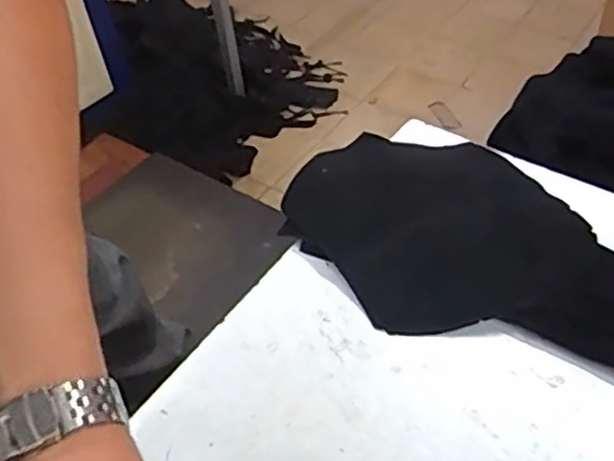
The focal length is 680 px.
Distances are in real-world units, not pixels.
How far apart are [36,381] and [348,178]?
0.312 meters

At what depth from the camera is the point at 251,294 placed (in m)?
0.497

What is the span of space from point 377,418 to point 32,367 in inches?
8.51

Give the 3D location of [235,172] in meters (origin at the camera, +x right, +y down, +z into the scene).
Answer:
(-0.163, -0.143, 1.698)

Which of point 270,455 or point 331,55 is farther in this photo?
point 331,55

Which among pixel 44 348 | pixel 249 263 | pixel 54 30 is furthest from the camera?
pixel 249 263

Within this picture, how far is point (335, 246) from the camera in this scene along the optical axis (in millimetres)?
504

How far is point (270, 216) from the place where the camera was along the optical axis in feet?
4.476

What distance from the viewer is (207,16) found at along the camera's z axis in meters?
2.110

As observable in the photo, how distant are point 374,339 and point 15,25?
28.1cm

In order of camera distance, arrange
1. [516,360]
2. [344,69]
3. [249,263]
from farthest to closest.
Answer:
[344,69] → [249,263] → [516,360]

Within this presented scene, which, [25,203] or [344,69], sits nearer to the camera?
[25,203]

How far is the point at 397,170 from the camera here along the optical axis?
0.559 metres

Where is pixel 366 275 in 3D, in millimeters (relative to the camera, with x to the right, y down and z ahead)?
(44, 32, 489)

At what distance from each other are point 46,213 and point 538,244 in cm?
33.5

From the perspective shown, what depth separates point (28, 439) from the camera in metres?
0.275

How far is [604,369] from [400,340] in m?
0.137

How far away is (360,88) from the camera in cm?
189.1

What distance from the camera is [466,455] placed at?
0.405 metres

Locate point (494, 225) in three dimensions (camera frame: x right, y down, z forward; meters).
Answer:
(0.144, -0.003, 0.507)

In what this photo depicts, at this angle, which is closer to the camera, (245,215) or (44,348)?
(44,348)

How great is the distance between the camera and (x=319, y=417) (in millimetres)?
437

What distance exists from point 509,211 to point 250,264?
832 mm
